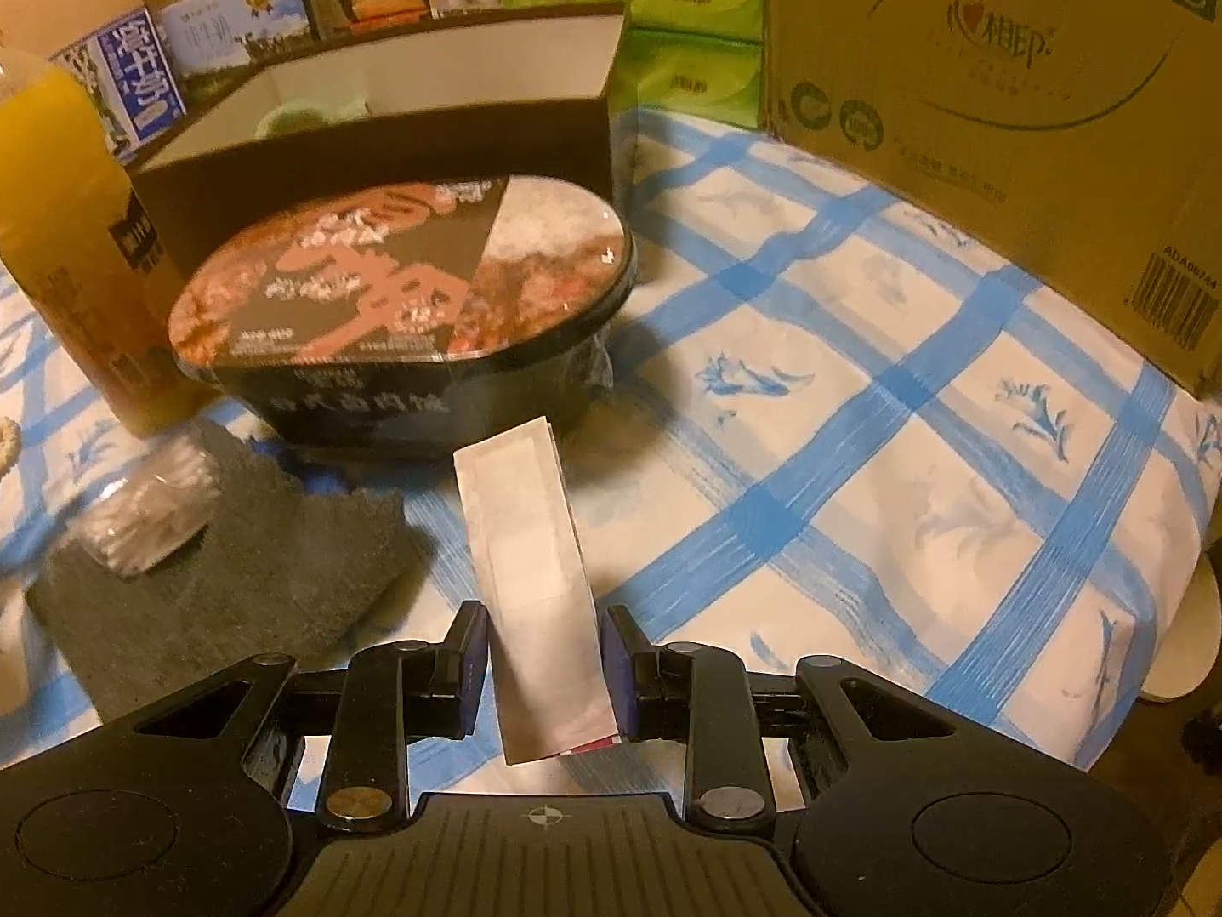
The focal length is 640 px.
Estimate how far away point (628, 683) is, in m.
0.108
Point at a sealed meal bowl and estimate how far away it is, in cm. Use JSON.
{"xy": [411, 321], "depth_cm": 22.0}
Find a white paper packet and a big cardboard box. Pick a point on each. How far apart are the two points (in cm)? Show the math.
White paper packet: pixel (530, 560), depth ≈ 15.5 cm
Big cardboard box: pixel (997, 75), depth ≈ 25.6 cm
Offset across the image ≈ 38.0 cm
Depth offset = 25.6 − 15.5 = 10.1 cm
Total distance = √(offset across the image² + depth offset²) = √(38.0² + 10.1²) = 39.3 cm
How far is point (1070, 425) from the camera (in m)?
0.247
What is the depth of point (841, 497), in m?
0.247
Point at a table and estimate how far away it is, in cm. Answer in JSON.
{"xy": [929, 424], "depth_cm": 26.3}
